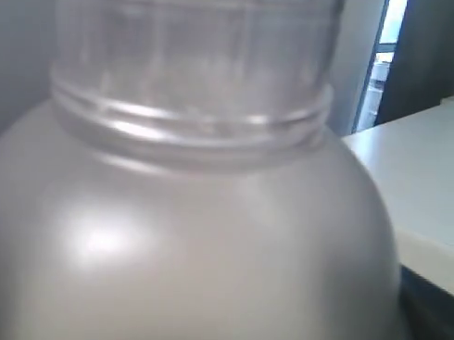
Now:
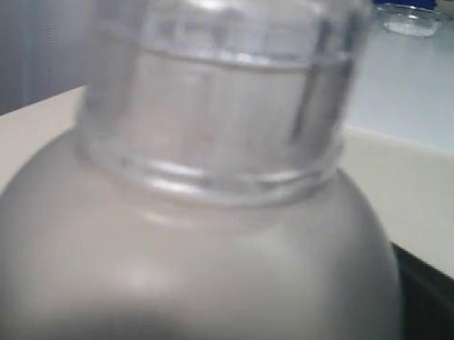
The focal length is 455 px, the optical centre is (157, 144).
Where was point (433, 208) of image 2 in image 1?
out of view
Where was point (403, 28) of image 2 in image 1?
out of view
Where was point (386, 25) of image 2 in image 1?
out of view
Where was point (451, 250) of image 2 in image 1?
out of view
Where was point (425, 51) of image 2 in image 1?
out of view
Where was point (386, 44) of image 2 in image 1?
out of view
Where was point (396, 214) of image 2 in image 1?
out of view
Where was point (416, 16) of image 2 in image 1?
out of view
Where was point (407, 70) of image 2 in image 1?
out of view
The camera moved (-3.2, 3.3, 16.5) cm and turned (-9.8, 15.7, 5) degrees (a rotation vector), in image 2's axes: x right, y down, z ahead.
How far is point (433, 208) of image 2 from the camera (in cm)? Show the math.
Match in image 1: out of view, so can't triangulate
Estimated depth ≈ 45.5 cm
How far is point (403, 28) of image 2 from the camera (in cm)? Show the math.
Match in image 1: out of view, so can't triangulate
Estimated depth ≈ 141.1 cm
